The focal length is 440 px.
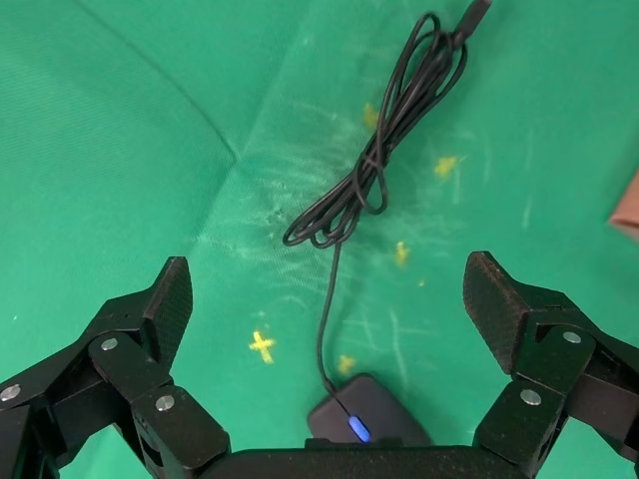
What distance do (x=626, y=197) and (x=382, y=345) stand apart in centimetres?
19.7

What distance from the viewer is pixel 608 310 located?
13.05 inches

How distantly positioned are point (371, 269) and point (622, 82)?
0.652 ft

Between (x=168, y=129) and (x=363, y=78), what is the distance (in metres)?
0.104

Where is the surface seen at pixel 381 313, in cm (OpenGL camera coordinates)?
(3.9, -4.7, -27.4)

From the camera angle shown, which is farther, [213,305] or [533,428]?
[213,305]

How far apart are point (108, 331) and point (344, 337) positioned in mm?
186

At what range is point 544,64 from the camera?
10.34 inches

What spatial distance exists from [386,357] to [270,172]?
14.4cm

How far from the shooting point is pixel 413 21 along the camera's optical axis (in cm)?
23.1

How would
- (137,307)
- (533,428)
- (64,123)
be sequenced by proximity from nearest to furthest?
(533,428), (137,307), (64,123)

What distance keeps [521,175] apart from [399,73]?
0.111 metres

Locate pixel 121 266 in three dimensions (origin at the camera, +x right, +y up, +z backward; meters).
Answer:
(-0.102, -0.014, -0.218)

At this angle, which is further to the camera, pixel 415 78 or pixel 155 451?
pixel 415 78

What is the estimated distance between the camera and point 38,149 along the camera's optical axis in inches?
7.64

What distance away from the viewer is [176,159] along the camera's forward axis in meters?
0.213

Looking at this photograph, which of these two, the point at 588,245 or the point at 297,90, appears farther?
the point at 588,245

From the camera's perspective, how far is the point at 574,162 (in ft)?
0.941

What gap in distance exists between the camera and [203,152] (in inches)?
8.50

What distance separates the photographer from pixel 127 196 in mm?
211

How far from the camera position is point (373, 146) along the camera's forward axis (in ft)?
0.732

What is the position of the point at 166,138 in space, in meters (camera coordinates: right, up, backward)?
(-0.075, 0.049, -0.209)

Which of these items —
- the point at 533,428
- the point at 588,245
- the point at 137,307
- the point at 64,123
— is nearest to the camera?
the point at 533,428
